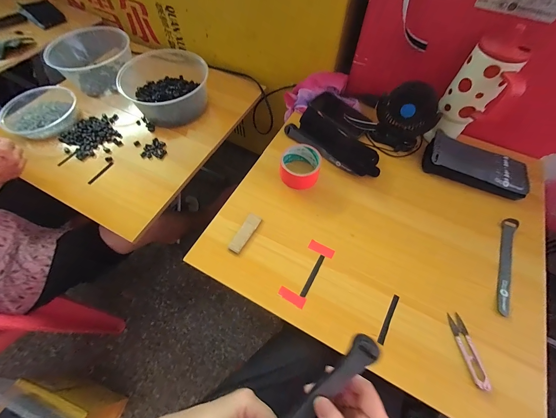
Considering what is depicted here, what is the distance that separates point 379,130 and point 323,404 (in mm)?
558

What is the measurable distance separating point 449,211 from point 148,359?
103.5 centimetres

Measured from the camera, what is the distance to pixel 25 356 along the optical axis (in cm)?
88.2

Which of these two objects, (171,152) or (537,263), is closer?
(537,263)

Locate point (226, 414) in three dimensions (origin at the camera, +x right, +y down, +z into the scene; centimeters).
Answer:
(-5.9, 23.6, 27.9)

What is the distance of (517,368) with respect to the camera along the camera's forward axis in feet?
1.212

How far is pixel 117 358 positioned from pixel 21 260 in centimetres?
51.3

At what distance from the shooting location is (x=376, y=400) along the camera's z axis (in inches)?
9.97

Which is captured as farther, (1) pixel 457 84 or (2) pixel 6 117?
(2) pixel 6 117

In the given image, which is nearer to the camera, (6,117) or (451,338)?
(451,338)

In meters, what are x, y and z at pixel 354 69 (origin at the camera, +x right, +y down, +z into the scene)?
(0.208, -0.375, 0.654)

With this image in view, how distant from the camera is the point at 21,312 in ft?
1.860

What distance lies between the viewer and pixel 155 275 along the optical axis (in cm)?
99.9

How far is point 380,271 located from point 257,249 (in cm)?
23.1

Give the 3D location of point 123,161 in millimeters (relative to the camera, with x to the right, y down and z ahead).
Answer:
(-408, -125, 641)

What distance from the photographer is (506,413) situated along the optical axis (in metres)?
0.352

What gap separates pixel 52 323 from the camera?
62.0cm

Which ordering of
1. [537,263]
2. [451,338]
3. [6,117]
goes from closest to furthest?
[451,338] < [537,263] < [6,117]

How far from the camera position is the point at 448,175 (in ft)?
1.774

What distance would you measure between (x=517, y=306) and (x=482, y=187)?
0.241m

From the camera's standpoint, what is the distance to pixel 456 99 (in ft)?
1.634

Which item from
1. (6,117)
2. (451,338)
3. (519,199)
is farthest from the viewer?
(6,117)

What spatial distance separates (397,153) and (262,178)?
0.333 metres
